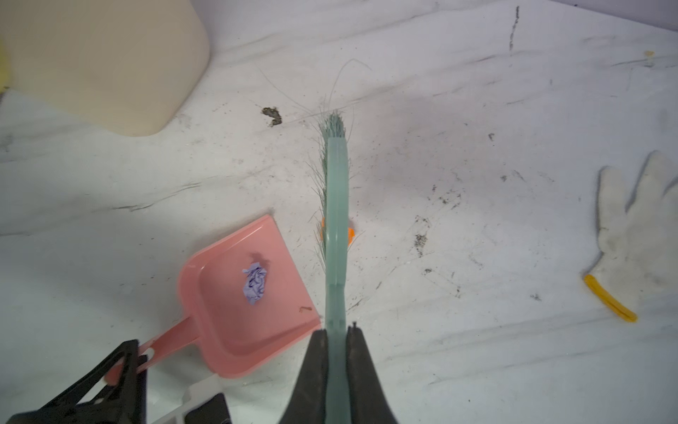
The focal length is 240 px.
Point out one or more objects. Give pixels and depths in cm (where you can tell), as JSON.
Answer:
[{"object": "orange scrap", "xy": [350, 235]}, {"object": "purple scrap", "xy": [255, 281], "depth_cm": 29.9}]

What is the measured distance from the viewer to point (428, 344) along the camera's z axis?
0.291m

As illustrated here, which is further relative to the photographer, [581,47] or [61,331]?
[581,47]

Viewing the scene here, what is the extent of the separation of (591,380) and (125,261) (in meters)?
0.590

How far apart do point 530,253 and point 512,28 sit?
0.305 metres

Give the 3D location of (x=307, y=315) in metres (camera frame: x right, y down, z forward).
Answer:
(-0.034, 0.128, 0.295)

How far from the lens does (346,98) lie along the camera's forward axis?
13.20 inches

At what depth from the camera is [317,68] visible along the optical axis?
0.342 metres

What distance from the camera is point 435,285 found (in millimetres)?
300

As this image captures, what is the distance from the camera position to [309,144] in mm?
326

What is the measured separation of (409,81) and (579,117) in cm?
24.2

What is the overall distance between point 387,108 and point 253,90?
0.191 metres

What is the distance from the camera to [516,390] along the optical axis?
284 mm

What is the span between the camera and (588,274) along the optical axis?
0.975 ft

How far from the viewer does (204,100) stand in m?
0.334

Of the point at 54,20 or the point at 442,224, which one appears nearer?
the point at 54,20

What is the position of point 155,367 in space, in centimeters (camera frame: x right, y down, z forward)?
(-21.6, 18.4, 28.7)

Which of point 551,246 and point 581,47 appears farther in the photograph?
point 581,47
